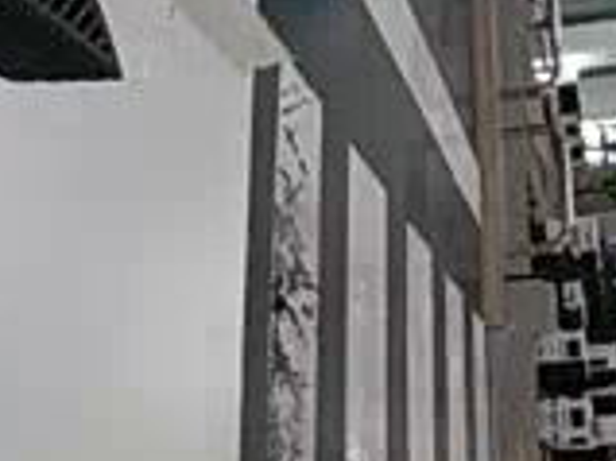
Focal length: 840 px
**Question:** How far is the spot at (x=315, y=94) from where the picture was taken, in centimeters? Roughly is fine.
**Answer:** About 329 cm

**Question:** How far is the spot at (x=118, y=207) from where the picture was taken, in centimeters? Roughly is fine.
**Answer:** About 56 cm

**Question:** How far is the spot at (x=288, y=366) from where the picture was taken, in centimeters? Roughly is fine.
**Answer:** About 275 cm

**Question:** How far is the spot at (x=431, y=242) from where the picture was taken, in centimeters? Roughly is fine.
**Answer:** About 493 cm

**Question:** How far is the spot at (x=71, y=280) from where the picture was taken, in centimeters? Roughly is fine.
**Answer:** About 51 cm

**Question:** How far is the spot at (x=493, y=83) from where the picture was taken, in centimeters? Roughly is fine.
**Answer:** About 727 cm

